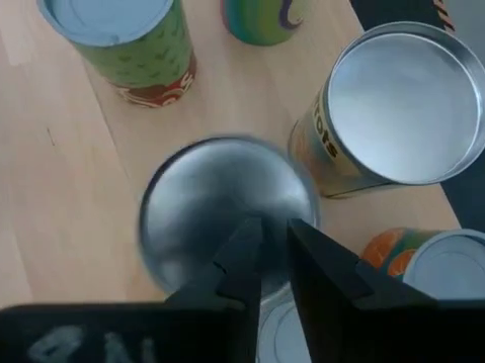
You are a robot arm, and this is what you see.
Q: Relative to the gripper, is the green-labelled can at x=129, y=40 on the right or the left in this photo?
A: left
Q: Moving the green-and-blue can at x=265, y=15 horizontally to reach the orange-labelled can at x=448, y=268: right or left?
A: right
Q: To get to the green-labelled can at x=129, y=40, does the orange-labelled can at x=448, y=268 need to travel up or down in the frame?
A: up
